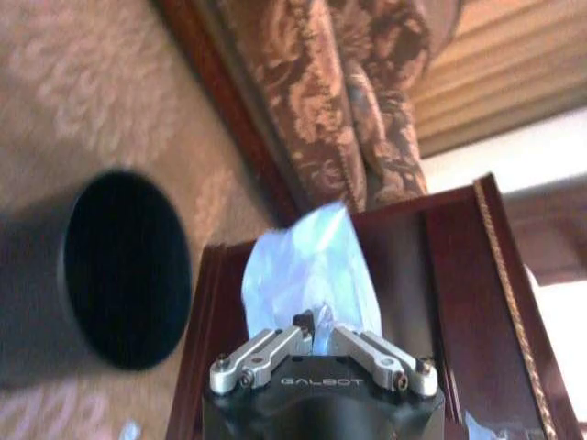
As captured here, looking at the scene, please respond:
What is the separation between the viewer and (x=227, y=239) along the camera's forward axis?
42.97 inches

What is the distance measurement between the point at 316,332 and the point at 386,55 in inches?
62.33

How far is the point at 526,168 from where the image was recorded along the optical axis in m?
2.441

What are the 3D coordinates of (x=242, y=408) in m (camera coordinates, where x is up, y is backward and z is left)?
(-0.054, -0.116, 0.022)

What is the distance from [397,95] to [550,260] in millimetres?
2035

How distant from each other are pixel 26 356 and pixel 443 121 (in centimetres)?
329.7

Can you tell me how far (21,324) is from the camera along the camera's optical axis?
0.368m

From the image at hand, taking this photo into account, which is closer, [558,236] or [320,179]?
[320,179]

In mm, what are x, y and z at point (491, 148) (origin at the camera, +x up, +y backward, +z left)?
(514, -2699, -1753)

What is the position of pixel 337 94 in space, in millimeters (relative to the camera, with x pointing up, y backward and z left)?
(313, -967, -129)

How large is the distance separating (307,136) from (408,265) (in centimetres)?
46.4

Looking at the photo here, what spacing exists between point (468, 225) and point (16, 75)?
94.6 cm

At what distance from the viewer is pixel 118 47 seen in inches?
29.49

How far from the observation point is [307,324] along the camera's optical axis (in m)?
0.180

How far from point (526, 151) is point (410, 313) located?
8.458 ft

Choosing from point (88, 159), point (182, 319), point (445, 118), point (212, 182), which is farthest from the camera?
point (445, 118)

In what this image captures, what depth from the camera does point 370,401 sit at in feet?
0.398

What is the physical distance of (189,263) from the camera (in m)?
0.520

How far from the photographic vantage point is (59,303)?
0.342 meters

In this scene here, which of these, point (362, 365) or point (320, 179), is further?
point (320, 179)

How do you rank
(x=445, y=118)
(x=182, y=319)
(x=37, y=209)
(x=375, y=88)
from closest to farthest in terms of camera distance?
(x=37, y=209), (x=182, y=319), (x=375, y=88), (x=445, y=118)

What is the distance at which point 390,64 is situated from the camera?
1574 millimetres

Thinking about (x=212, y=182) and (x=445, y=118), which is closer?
(x=212, y=182)
